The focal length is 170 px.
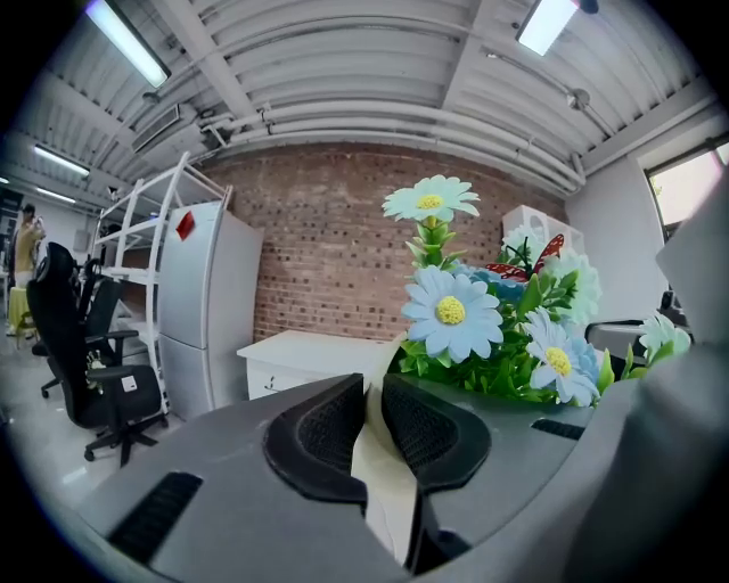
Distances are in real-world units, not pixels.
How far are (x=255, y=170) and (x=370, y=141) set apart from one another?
3.862ft

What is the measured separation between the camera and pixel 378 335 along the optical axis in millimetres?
1341

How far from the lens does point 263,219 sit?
134.7cm

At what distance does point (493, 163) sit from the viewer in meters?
1.27

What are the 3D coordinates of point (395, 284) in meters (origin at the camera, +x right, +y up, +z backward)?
(0.217, 0.060, -1.343)

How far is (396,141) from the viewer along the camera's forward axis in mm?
1320

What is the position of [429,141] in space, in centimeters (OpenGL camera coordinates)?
(55.0, 134.0, -120.3)

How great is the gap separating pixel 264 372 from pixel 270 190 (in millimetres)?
1529

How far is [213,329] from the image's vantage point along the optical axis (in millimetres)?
829

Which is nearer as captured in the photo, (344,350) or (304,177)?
(344,350)

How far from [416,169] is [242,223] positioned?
1492 mm

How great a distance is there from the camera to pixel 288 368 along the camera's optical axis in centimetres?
71.1

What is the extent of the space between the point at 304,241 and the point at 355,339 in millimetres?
892

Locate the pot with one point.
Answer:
(385, 485)

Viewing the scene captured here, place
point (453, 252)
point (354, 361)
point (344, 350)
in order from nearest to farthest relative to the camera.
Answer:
point (354, 361)
point (344, 350)
point (453, 252)

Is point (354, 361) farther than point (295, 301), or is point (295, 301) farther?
point (295, 301)

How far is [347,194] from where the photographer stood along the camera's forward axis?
52.86 inches

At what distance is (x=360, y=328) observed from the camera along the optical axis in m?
1.34
